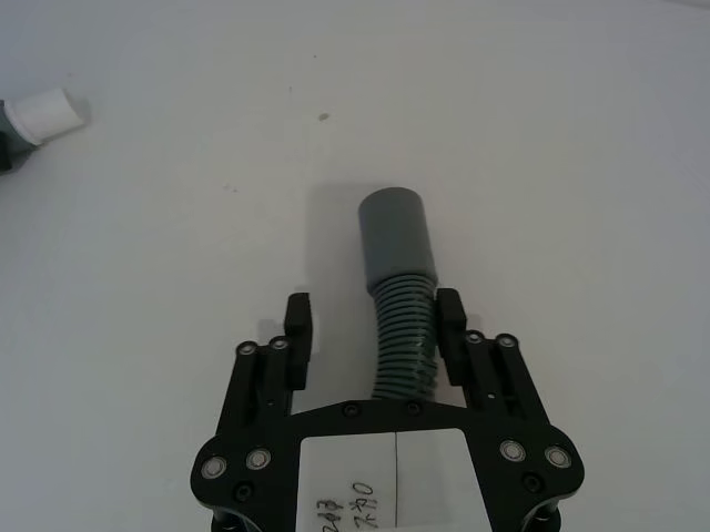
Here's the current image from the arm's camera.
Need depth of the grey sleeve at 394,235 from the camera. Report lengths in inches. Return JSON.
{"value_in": 6.5}
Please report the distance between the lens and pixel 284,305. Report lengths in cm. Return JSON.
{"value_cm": 17.3}
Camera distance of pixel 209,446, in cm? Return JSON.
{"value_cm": 10.9}
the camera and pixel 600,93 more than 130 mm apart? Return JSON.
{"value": true}
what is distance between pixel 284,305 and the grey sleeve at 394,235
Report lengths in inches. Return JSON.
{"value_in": 2.0}
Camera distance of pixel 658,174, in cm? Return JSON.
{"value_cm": 18.7}
